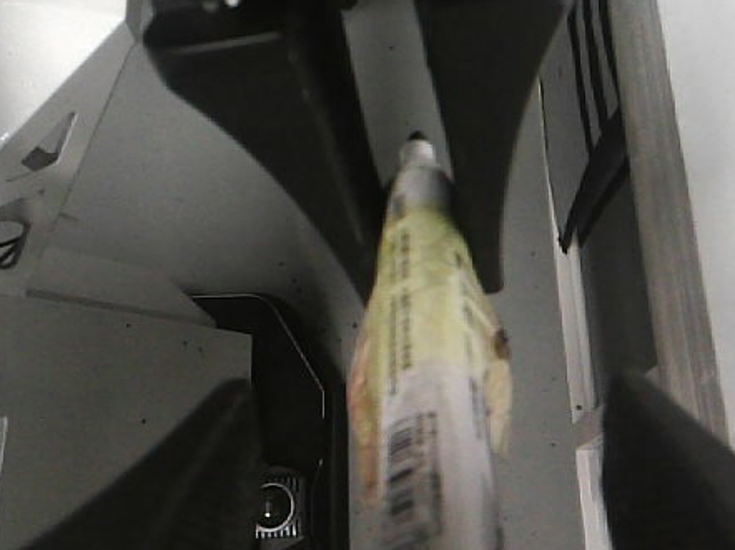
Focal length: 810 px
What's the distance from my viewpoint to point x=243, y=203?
120.2cm
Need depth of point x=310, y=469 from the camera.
96.1cm
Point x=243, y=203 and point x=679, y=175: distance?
97.2cm
